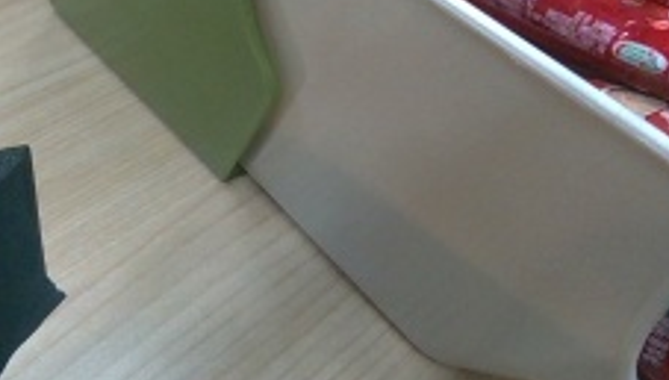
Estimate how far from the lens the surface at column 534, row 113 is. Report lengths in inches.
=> 3.3 inches
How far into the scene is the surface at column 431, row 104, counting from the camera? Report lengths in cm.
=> 9.8 centimeters
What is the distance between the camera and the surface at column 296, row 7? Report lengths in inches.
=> 4.6 inches
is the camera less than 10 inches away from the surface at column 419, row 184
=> yes
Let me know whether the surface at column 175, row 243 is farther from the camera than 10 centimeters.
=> yes
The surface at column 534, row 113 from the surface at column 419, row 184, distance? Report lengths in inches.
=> 1.4 inches
